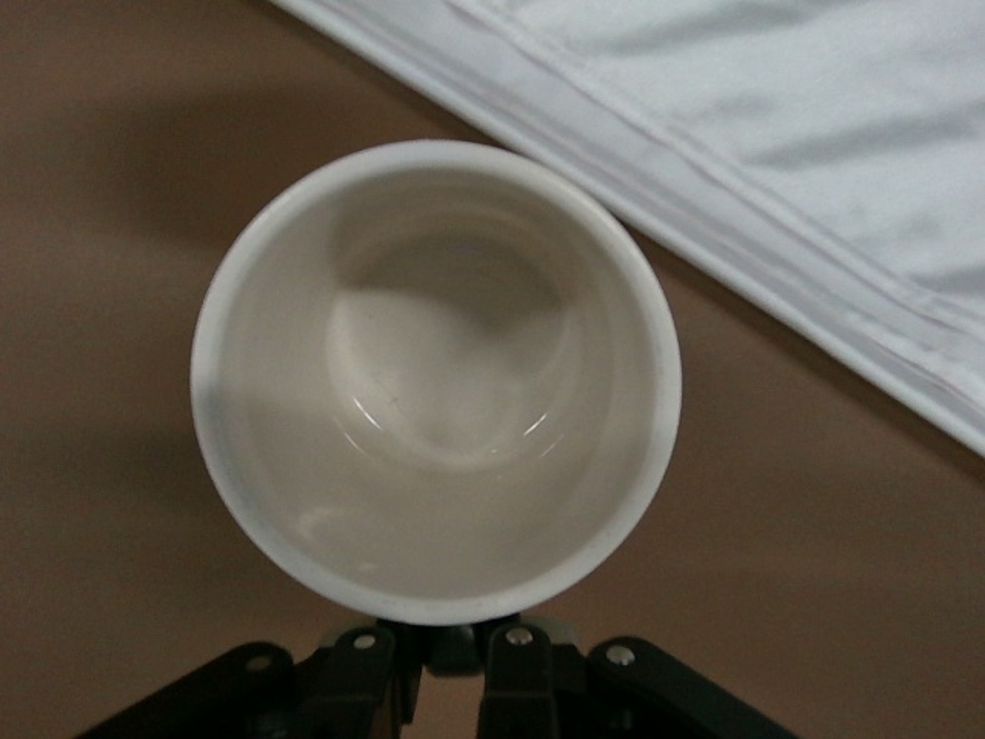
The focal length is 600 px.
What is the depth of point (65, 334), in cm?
28.1
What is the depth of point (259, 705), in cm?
10.3
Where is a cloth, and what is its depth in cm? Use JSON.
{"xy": [794, 145], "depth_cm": 24.9}
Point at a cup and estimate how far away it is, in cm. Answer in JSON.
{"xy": [436, 357], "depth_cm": 18.8}
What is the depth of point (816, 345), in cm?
24.9
